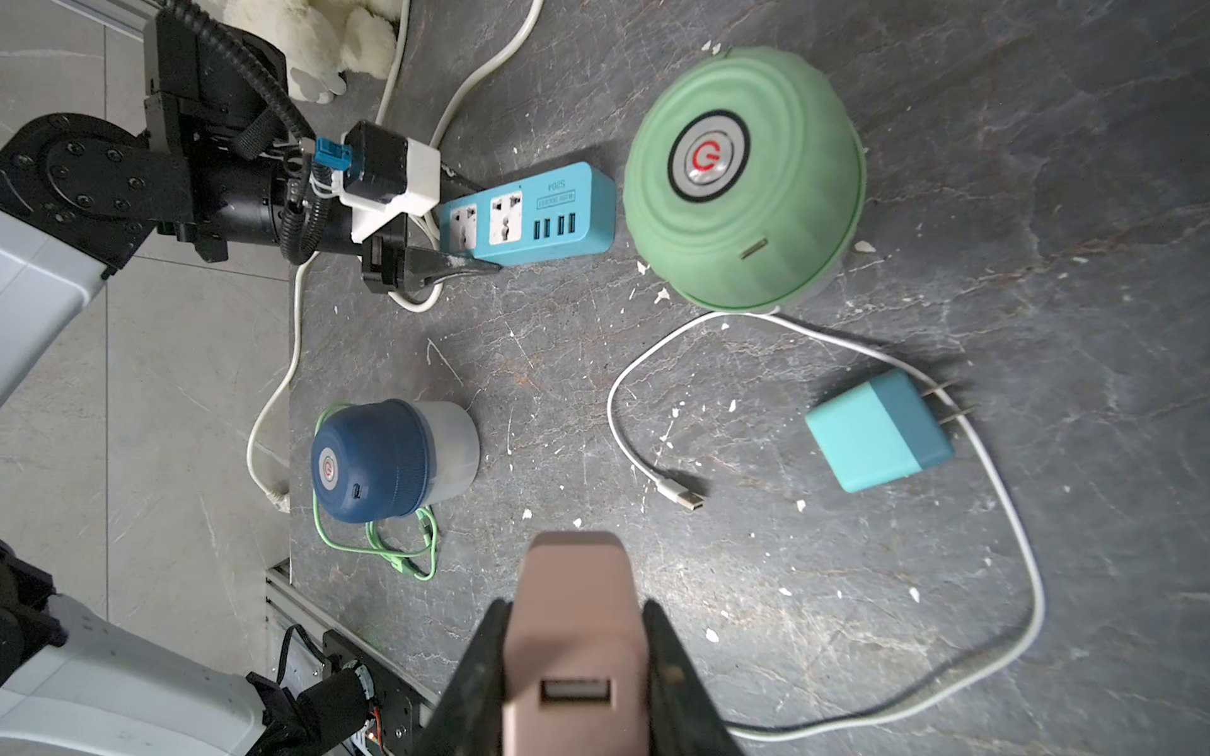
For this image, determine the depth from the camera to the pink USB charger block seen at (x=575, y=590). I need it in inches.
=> 3.1 inches.
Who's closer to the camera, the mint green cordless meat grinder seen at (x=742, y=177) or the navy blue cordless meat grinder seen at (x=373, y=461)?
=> The mint green cordless meat grinder.
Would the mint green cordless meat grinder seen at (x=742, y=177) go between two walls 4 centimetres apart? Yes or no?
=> No.
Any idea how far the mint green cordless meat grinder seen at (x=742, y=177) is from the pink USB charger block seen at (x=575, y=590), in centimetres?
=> 13.2 centimetres.
